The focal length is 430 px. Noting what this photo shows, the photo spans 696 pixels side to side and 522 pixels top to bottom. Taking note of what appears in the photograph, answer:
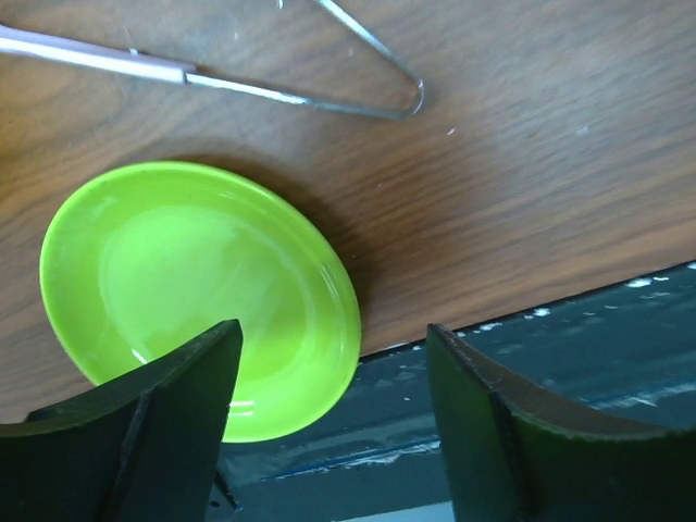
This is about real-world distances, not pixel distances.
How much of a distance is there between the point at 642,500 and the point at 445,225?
14.2cm

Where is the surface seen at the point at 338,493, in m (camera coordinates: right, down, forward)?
(-0.010, 0.139, 0.255)

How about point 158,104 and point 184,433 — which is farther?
point 158,104

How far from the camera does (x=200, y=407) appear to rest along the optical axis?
0.353ft

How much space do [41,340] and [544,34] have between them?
28.5 centimetres

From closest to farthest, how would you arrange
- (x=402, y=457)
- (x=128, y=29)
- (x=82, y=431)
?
(x=82, y=431)
(x=128, y=29)
(x=402, y=457)

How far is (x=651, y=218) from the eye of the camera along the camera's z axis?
0.170 metres

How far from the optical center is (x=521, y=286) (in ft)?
0.622

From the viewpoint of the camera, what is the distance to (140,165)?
0.164 metres

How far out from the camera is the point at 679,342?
19.0cm

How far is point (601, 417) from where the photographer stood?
7.3cm

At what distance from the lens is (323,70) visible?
15.9 centimetres

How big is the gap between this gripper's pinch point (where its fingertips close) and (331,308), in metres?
0.045

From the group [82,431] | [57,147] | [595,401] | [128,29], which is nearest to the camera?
[82,431]

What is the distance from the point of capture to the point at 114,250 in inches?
7.75

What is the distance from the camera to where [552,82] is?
0.500 feet

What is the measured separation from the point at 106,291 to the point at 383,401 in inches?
5.96

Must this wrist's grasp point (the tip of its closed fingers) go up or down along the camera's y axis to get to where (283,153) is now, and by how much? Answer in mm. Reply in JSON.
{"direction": "up", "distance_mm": 70}

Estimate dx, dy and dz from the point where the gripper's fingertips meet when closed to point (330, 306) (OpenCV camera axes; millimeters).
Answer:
(-3, -6, 44)

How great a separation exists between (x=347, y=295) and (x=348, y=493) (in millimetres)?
146

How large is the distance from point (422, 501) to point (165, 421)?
211 millimetres

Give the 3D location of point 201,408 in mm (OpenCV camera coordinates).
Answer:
(-39, 37, 108)

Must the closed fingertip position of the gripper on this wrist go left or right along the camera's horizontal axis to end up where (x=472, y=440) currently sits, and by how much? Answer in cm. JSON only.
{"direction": "right", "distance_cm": 3.4}

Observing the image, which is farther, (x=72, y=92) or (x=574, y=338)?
(x=574, y=338)

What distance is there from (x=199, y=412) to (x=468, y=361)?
0.228ft

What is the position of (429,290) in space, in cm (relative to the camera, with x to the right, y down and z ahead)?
(3.4, 1.2, 19.5)

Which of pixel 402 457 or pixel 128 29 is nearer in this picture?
pixel 128 29
